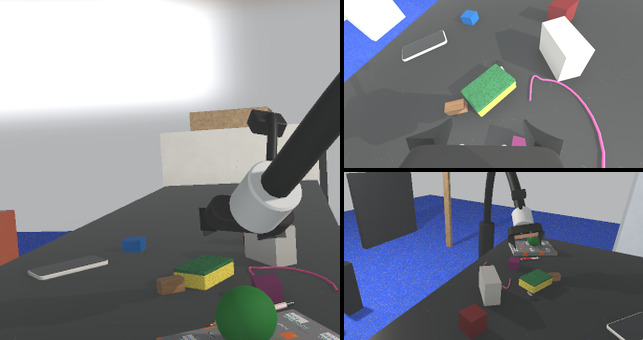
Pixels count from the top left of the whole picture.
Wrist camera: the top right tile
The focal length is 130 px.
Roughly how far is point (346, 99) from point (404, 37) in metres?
0.260

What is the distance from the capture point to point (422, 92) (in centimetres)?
32.9

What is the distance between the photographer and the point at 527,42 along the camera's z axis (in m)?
0.346

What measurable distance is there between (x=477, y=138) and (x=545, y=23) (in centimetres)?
25.8

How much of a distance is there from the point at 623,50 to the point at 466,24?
420 mm

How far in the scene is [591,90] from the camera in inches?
9.73

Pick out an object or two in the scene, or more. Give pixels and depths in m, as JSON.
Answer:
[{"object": "key", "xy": [499, 63], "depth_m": 0.323}, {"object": "phone", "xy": [423, 46], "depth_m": 0.419}, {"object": "sponge", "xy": [488, 89], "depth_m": 0.258}, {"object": "block", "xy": [456, 107], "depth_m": 0.260}]

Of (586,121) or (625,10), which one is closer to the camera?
(586,121)

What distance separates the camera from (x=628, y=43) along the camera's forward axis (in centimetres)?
28.4

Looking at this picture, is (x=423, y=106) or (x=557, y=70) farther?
(x=423, y=106)

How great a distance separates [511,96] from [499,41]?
175 mm

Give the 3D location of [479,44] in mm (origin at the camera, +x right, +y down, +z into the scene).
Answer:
(-40, -113, 381)

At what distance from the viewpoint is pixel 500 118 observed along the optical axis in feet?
0.835

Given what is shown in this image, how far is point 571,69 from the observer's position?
0.796ft

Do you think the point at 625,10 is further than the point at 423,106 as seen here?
Yes

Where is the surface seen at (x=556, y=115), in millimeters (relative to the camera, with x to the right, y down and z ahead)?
(112, 56, 237)

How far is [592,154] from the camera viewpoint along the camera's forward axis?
7.77 inches

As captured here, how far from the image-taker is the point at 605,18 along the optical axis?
13.24 inches
